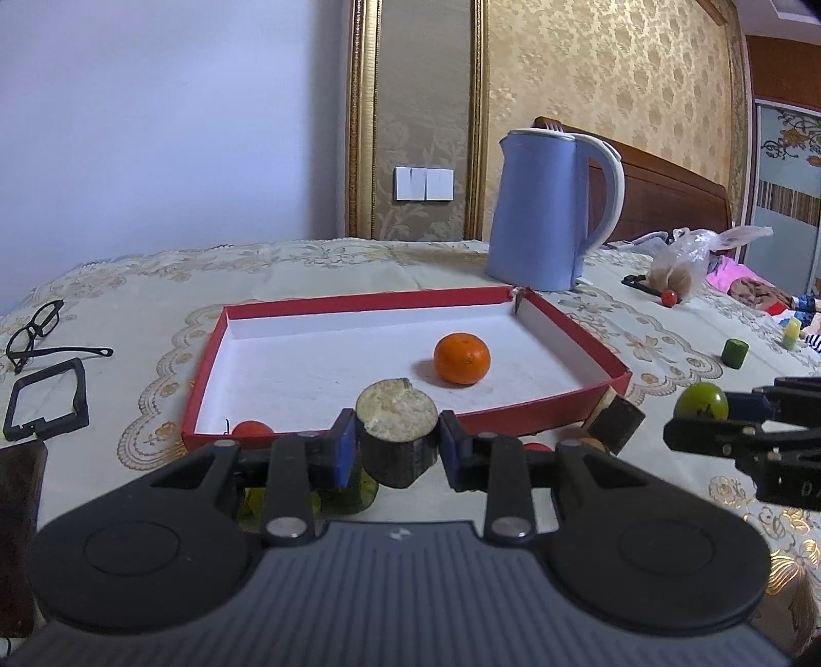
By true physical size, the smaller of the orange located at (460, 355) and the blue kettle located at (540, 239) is the orange.
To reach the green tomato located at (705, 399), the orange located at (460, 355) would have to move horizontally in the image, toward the right.
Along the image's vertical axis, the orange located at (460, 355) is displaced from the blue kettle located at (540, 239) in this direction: down.
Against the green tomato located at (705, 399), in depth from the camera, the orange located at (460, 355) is farther.
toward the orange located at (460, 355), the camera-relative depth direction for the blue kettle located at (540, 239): closer
